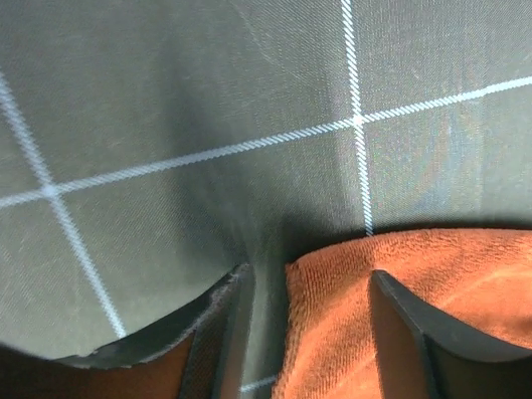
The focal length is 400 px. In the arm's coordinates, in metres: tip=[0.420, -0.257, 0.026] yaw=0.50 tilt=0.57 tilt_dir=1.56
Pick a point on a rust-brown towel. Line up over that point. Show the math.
Rust-brown towel: at (531, 287)
Where the gripper would land: (305, 269)
Gap right in the image ≈ 0.118 m
Gap up in the image ≈ -0.029 m
Image right, in the arm's axes = (cos(yaw), sin(yaw)) = (cos(0.50), sin(0.50)) = (0.878, 0.479)
Image up, in the arm's axes = (-sin(yaw), cos(yaw)) = (-0.479, 0.878)
Move = gap right · image right + gap up · image up = 0.118 · (0.878, 0.479) + (-0.029) · (-0.479, 0.878) = (0.117, 0.031) m
Goal = tip + move = (0.420, -0.257) + (0.117, 0.031) = (0.537, -0.226) m
Distance to move = √(0.117² + 0.031²) = 0.121 m
Lined up before the move (within 0.02 m)? 0.121 ≥ 0.02, so no
